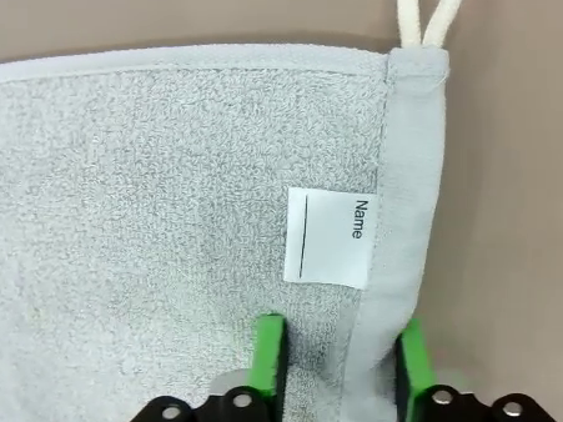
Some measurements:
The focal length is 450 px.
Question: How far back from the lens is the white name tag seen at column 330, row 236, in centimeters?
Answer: 14.3 cm

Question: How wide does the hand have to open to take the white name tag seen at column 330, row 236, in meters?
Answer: 0.028 m

